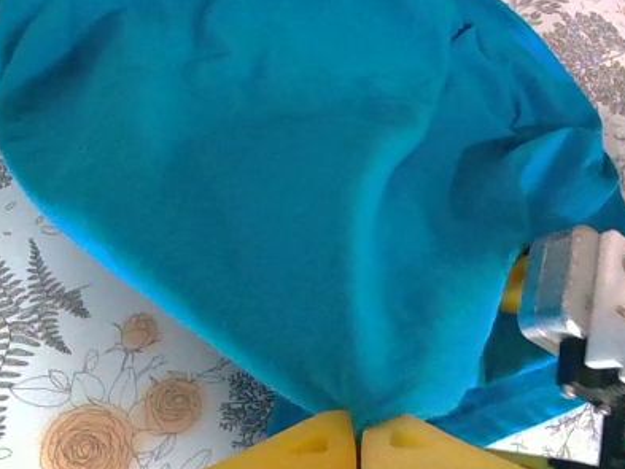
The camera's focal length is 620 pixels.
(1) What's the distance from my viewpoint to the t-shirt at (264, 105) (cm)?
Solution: 33.8 cm
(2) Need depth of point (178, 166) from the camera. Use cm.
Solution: 29.9 cm
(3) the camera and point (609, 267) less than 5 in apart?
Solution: no
